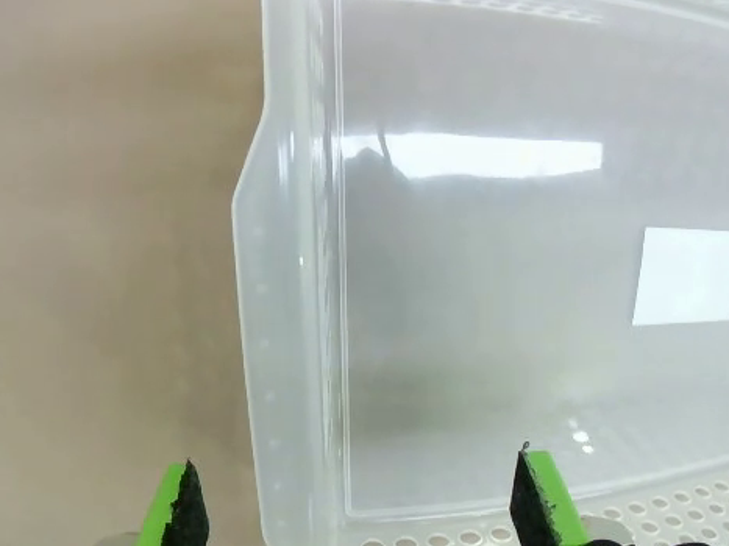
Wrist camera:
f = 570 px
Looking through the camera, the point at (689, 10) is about 158 millimetres away.
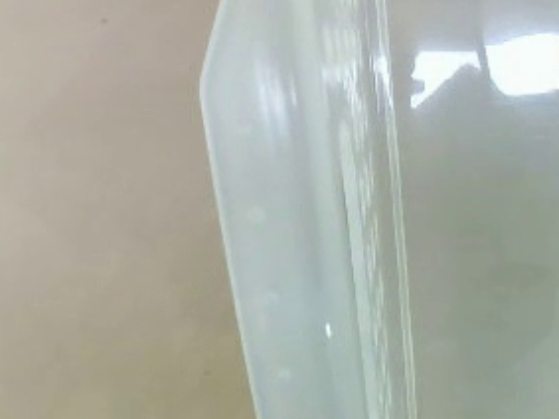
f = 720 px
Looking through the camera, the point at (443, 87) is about 159 millimetres away.
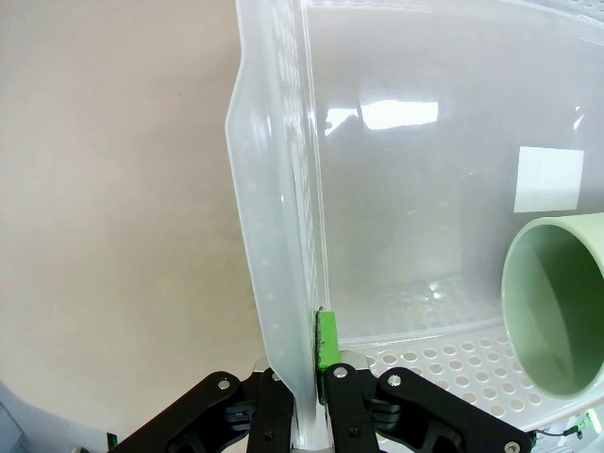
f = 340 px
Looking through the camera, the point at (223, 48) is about 147 millimetres away.
